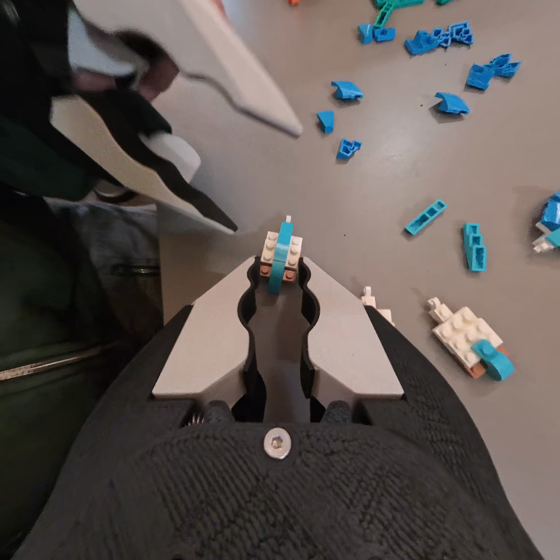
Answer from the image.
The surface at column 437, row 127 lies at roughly 18 cm from the camera.
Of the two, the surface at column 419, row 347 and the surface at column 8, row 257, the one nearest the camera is the surface at column 419, row 347.
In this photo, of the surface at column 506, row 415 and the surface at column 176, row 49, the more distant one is the surface at column 506, row 415.
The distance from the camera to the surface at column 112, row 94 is 13 cm.
